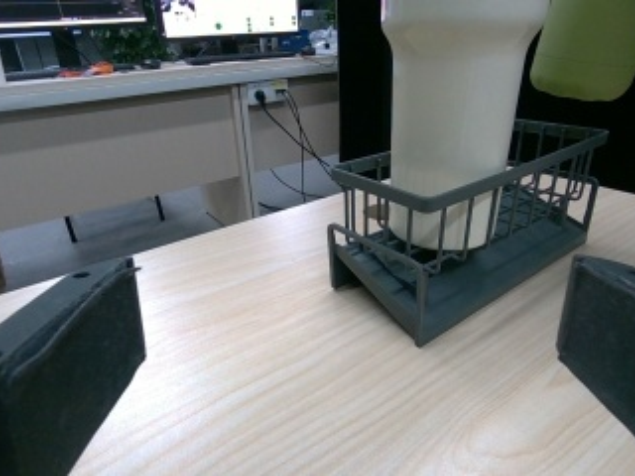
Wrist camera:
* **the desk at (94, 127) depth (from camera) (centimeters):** 136
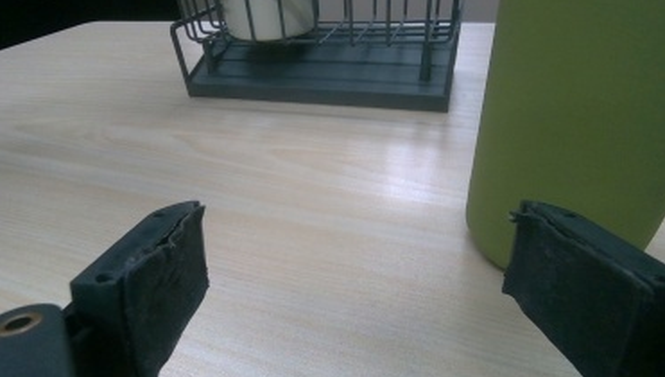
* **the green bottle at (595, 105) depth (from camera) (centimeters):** 12
